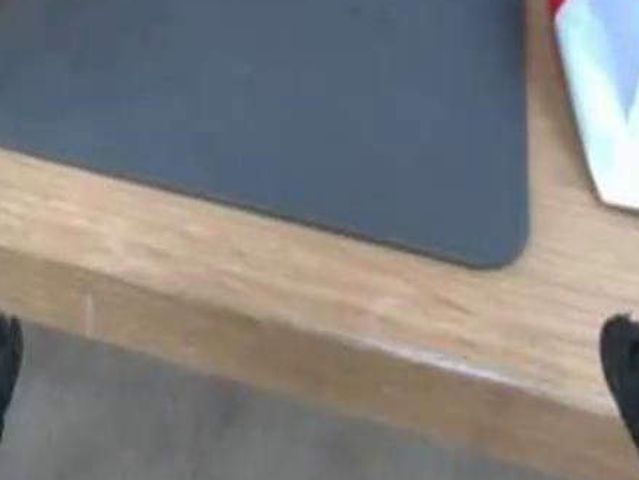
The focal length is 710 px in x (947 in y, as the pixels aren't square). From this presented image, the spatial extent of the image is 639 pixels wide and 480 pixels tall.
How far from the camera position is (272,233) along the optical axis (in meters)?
0.188

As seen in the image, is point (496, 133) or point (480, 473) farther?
point (480, 473)

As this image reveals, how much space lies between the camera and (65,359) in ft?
3.498

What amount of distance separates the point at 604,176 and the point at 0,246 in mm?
163

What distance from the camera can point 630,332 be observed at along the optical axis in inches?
4.76

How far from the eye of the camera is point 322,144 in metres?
0.209

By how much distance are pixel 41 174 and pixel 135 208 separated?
2.7 cm

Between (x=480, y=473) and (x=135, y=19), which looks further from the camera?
(x=480, y=473)

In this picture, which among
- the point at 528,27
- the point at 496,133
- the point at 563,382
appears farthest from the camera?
the point at 528,27

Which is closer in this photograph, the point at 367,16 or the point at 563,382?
the point at 563,382

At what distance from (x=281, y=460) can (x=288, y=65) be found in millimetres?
855

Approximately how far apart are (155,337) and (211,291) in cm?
1.9

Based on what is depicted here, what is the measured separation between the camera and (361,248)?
18.8 cm

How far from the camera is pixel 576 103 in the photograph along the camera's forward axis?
8.46 inches

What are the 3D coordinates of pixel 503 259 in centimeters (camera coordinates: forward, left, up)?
(19.1, -4.8, -0.4)

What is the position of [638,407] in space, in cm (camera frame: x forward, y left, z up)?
(11.5, -5.0, -2.0)

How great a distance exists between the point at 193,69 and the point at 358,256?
0.073m

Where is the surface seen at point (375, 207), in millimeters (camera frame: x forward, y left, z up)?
(196, -15, 6)

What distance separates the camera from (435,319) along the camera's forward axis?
17.7 cm

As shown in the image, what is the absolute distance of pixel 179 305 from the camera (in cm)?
17.5

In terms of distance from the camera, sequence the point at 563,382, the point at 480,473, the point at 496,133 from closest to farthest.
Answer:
the point at 563,382 → the point at 496,133 → the point at 480,473

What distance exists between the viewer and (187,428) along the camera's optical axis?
1032mm
